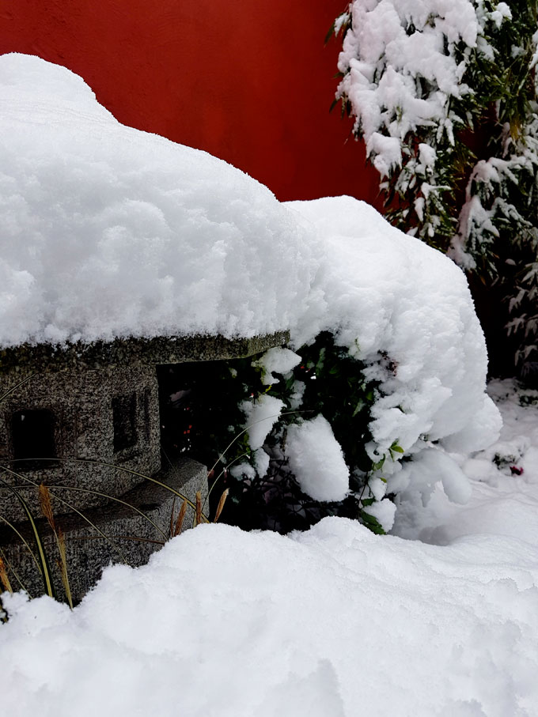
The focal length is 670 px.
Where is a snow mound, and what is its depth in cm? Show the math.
Position in the image: (402, 327)
Opposite edges: (328, 199), (468, 448)
Size in pixels = √((468 − 328)² + (448 − 199)²) = 286 px
True size ≈ 52.9 cm
Depth = focal length × true size ÷ size in pixels = 670 × 52.9 ÷ 286 = 123.9 cm
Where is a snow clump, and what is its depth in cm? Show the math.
Position in the image: (317, 460)
Opposite edges: (302, 422), (334, 500)
Size in pixels = √((334 − 302)² + (500 − 422)²) = 84 px
True size ≈ 14.9 cm
Depth = focal length × true size ÷ size in pixels = 670 × 14.9 ÷ 84 = 118.8 cm
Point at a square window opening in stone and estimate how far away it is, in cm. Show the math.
Position in the image: (33, 439)
Opposite edges: (32, 409), (35, 469)
Size in pixels = √((35 − 32)² + (469 − 409)²) = 60 px
True size ≈ 8.5 cm
Depth = focal length × true size ÷ size in pixels = 670 × 8.5 ÷ 60 = 94.9 cm
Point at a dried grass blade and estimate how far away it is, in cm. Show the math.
Position in the image: (64, 566)
Opposite edges: (58, 528), (71, 609)
Size in pixels = √((71 − 58)² + (609 − 528)²) = 82 px
True size ≈ 9.3 cm
Depth = focal length × true size ÷ size in pixels = 670 × 9.3 ÷ 82 = 76.0 cm
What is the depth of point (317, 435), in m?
1.20
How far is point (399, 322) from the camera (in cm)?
121.3
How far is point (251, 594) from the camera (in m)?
0.77
